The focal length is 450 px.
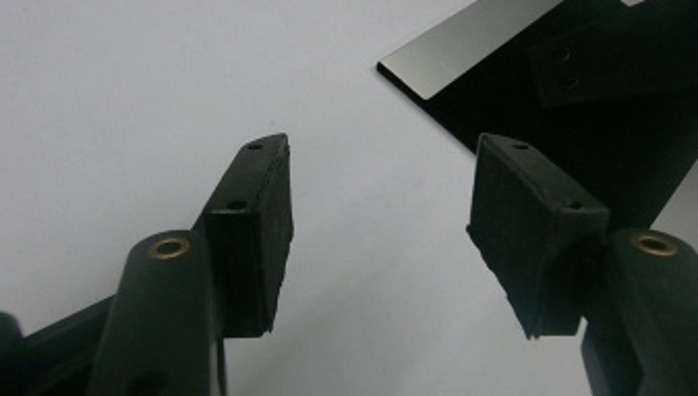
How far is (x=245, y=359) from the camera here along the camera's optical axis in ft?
0.444

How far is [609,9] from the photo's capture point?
0.256 metres

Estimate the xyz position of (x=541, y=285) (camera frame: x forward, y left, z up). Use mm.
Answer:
(82, -35, -16)

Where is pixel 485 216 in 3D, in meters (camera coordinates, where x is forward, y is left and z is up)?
(0.106, -0.032, -0.004)

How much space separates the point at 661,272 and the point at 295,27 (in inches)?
7.27

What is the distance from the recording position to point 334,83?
197 millimetres

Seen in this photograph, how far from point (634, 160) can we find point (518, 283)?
0.487ft

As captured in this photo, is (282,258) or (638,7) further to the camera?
(638,7)

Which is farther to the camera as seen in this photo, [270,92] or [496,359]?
[270,92]

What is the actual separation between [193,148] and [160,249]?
3.90 inches

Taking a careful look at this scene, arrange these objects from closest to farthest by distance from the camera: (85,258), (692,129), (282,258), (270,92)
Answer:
(282,258) → (85,258) → (270,92) → (692,129)

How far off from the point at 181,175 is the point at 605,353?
14.1 cm

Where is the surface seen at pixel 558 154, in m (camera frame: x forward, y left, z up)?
(0.195, -0.092, 0.019)

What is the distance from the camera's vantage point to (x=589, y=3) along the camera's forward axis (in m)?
0.257

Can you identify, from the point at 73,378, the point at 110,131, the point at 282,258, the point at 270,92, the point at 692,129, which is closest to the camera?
the point at 73,378

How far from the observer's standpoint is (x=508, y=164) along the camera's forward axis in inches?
3.75

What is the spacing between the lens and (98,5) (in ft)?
0.647

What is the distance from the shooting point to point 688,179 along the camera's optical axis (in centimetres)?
20.3

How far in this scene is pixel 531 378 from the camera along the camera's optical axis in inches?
5.79

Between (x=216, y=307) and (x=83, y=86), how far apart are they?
0.146 metres

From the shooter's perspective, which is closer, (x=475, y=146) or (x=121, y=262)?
(x=121, y=262)

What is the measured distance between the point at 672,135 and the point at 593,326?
184 millimetres

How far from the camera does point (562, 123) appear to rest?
0.672ft
